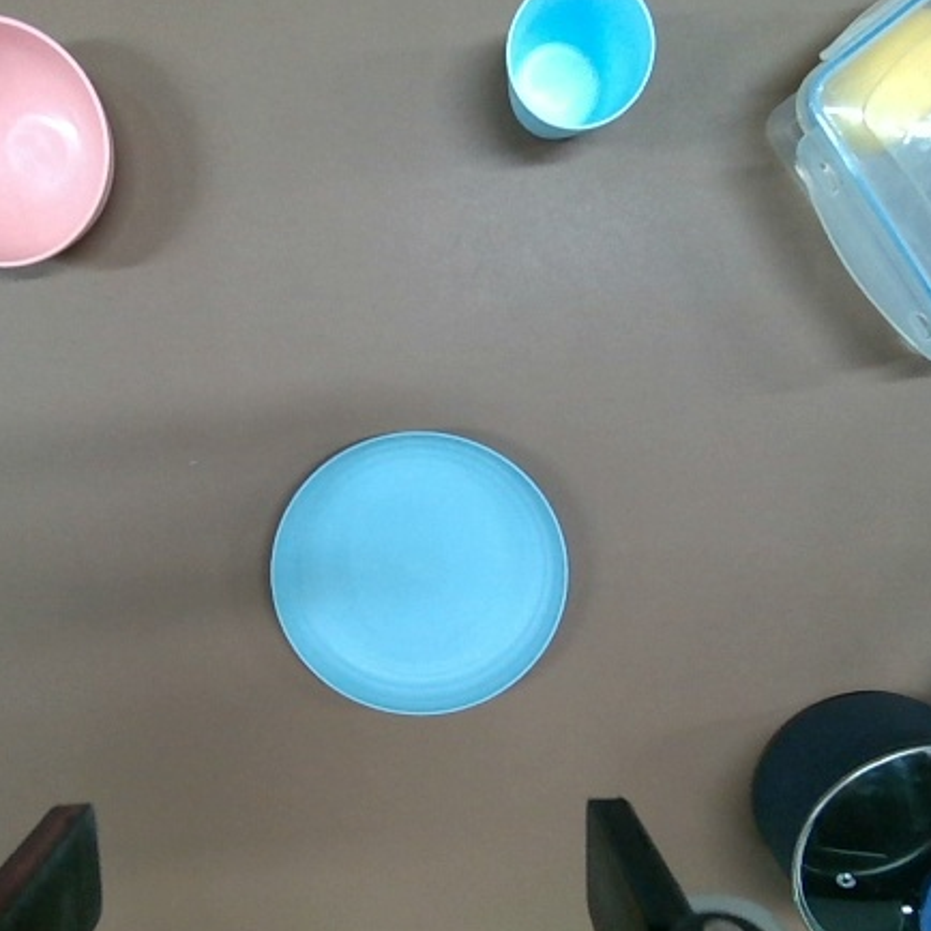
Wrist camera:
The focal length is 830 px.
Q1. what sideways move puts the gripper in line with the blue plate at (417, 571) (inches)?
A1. From here, 1.1 inches to the right.

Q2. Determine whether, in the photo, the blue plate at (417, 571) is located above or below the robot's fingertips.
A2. The blue plate at (417, 571) appears above the robot's fingertips in the photo.

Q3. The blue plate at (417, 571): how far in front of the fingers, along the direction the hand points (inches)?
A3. I'd say 16.3 inches.

